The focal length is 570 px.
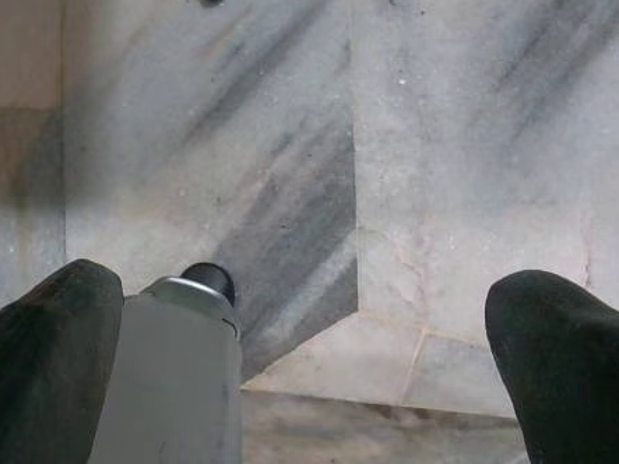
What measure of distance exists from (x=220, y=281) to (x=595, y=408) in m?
0.54

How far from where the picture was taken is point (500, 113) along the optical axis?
0.65 meters

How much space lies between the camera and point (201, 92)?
0.62 m

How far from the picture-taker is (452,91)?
645 mm

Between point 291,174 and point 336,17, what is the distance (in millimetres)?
179

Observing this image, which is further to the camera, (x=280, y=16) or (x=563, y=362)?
(x=280, y=16)

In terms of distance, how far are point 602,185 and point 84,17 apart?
0.60 m

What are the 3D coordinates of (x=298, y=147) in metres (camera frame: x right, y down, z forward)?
(-0.014, -0.093, 0.627)

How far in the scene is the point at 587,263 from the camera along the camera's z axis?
0.65 metres

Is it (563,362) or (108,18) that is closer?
(563,362)

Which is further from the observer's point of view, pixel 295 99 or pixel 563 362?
pixel 295 99

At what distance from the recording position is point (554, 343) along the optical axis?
0.08 meters

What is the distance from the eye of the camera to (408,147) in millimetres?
639

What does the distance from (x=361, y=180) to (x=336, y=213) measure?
45 mm

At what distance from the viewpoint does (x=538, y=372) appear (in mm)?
86

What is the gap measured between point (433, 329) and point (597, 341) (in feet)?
1.90

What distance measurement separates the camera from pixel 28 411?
59 mm

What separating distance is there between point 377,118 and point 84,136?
1.064ft

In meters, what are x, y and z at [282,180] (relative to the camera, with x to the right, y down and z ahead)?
(-0.031, -0.056, 0.625)

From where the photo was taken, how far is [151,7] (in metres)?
0.61

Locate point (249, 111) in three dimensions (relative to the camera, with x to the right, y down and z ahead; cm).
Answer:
(-6.7, -13.3, 62.2)
